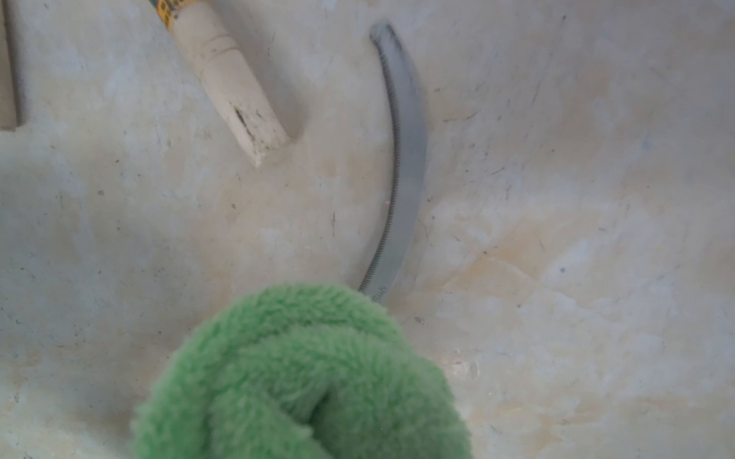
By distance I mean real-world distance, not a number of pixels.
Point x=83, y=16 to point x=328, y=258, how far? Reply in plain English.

The 3D distance between point x=83, y=16 and point x=328, y=258 comes to 17.1 cm.

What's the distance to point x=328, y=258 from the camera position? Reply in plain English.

The camera is separated from point x=328, y=258 by 18.4 cm.

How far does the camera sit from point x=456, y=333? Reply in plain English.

Along the camera's viewing axis, point x=456, y=333 is 18.7 cm out.

